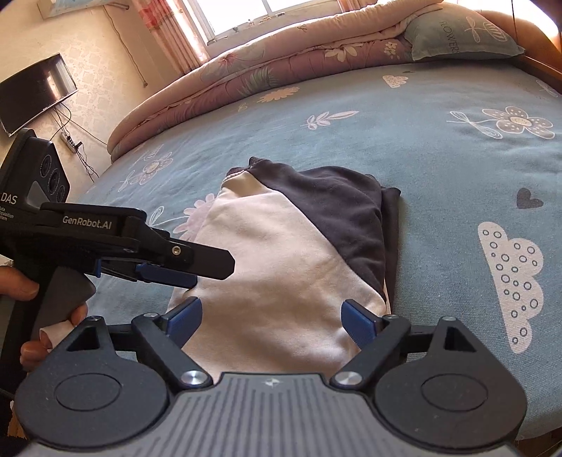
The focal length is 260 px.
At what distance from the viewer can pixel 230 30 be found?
1965mm

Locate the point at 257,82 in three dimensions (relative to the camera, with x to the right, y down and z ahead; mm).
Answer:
(-57, -627, 895)

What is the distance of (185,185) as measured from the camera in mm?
531

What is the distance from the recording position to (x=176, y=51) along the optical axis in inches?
79.40

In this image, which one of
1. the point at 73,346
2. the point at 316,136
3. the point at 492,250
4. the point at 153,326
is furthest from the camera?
the point at 316,136

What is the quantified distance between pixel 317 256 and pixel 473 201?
0.638 feet

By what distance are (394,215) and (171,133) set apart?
105.6cm

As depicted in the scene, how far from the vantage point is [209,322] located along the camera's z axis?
218 millimetres

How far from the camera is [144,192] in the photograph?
0.619 metres

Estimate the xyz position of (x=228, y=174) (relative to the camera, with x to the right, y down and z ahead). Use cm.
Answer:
(-6.3, -9.9, 37.6)

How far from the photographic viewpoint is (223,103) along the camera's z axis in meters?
0.986

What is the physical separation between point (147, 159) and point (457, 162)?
0.953 metres

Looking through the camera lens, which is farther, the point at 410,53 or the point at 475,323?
the point at 410,53

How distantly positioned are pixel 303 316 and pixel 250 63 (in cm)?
101.7

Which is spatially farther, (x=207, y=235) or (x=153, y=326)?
(x=207, y=235)

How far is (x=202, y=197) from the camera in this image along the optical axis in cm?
46.5

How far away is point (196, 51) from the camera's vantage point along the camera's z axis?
6.521ft

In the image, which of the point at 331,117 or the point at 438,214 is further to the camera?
the point at 331,117

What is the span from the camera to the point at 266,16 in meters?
1.813

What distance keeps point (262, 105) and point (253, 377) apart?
837 millimetres

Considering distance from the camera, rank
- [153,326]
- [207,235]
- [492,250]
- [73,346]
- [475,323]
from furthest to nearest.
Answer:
1. [207,235]
2. [492,250]
3. [475,323]
4. [153,326]
5. [73,346]

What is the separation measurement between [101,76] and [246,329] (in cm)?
263.3

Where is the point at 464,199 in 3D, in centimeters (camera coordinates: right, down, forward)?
(21.3, -4.6, 23.1)
